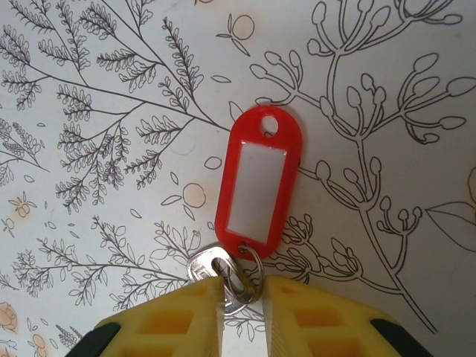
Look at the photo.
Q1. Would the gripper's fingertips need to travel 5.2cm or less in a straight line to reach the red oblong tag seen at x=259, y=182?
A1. yes

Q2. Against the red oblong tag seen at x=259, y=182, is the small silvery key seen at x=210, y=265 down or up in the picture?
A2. down

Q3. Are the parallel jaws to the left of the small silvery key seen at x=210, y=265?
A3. no

